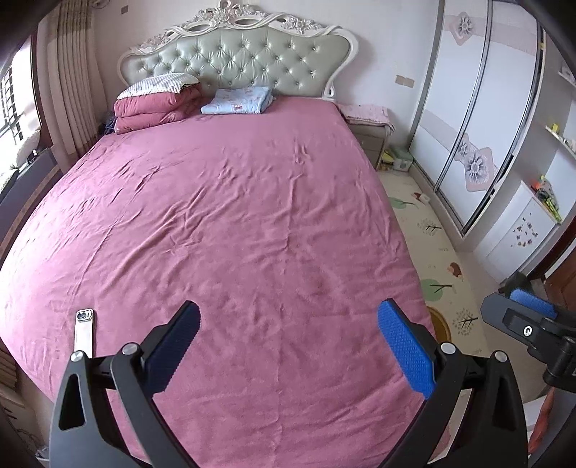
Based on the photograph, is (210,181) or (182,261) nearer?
(182,261)

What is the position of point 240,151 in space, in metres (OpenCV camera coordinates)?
(-0.218, -0.401, 0.920)

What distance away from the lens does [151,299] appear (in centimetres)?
44.8

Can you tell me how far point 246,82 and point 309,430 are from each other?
2.061m

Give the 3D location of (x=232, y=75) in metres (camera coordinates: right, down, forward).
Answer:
(-0.462, -1.355, 1.410)

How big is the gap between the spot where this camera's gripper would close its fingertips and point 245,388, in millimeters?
339

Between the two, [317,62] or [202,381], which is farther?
[317,62]

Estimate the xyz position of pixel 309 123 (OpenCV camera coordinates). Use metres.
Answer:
(0.123, -0.704, 1.198)

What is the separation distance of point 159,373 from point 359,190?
2.641 ft

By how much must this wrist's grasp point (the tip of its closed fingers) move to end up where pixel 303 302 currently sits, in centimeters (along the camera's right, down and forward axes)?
(3.3, 10.4, 34.9)

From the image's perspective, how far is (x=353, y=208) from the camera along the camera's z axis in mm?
696

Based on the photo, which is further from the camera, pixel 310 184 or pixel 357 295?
pixel 310 184

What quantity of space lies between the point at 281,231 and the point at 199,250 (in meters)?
0.229

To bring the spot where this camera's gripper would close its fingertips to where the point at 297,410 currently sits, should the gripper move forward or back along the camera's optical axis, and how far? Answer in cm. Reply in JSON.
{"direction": "forward", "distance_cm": 19.1}

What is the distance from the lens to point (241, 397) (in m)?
0.334

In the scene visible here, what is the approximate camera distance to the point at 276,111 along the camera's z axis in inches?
52.34

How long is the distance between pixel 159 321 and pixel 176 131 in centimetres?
118.1

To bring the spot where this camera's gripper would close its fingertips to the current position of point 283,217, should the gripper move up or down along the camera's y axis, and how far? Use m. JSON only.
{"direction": "up", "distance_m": 0.101}

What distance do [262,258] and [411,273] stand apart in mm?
418

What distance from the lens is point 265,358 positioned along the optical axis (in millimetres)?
392

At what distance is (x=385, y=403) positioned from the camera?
0.322 metres

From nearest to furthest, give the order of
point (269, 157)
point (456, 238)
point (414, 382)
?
point (414, 382)
point (269, 157)
point (456, 238)

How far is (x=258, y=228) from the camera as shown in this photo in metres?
0.618

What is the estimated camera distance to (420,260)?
1.237 metres

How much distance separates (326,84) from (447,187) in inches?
51.86

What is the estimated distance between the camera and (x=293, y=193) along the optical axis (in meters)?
0.726

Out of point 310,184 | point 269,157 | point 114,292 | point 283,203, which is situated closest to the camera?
point 114,292
